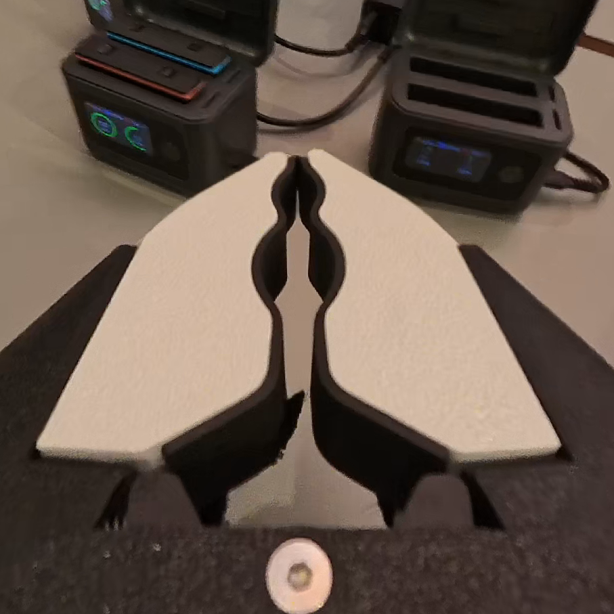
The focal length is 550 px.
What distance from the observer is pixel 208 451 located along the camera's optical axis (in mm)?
72

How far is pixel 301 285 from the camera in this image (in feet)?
0.733

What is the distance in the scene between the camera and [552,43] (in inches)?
8.85

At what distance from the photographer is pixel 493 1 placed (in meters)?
0.215

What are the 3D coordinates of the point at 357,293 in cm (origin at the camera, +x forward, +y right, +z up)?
(8.7, 0.8, 0.3)

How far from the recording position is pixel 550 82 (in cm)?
22.4

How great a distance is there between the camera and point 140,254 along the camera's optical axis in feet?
0.304

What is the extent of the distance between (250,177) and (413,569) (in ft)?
0.254

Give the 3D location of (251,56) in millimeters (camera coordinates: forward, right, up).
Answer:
(225, -25, 112)

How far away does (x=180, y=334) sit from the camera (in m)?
0.081

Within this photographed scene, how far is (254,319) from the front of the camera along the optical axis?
83 millimetres

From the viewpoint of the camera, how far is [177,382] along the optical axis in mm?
75

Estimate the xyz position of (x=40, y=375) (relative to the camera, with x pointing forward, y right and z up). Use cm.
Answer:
(7.5, -3.5, -0.8)
